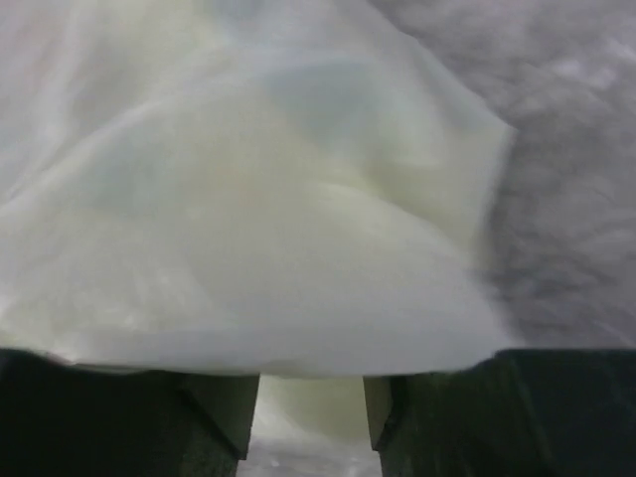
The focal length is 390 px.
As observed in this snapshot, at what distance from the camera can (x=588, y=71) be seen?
0.531ft

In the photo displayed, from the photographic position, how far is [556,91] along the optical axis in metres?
0.17

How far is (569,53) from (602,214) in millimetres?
70

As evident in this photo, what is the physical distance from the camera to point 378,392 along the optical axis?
8.4cm

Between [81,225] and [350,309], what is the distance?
163 mm

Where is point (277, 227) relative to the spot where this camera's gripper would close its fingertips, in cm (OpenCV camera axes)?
(-1.9, -2.3, 4.7)

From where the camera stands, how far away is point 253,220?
0.20 metres

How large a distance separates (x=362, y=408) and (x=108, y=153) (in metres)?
0.21

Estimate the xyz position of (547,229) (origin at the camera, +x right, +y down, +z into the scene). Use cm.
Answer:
(9.8, -0.3, 17.1)

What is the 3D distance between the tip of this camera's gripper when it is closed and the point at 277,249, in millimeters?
48

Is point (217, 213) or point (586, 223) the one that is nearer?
point (586, 223)

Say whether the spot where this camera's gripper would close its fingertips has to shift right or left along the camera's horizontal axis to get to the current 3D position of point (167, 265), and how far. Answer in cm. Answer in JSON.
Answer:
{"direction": "left", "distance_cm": 7.7}

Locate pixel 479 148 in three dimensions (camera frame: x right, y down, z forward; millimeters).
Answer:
(71, -41, 181)

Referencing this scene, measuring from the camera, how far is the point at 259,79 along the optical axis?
0.21 metres

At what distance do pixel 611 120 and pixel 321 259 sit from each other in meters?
0.14

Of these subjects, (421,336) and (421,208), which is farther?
(421,208)

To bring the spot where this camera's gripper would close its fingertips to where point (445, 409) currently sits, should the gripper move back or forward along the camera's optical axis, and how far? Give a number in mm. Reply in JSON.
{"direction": "back", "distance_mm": 103}

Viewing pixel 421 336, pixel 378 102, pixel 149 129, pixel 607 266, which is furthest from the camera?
pixel 149 129

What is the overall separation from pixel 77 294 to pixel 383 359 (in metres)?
0.20

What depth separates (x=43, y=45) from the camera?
0.29 meters

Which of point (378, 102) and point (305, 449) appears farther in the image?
point (305, 449)

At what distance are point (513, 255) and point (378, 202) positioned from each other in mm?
67

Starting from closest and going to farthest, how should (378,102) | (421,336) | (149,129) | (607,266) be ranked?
(421,336)
(607,266)
(378,102)
(149,129)

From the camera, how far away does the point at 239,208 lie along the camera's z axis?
0.20 metres

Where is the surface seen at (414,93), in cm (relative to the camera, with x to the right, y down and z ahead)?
(4.3, -7.0, 19.1)

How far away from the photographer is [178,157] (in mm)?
216

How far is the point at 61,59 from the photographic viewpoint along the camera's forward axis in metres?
0.28
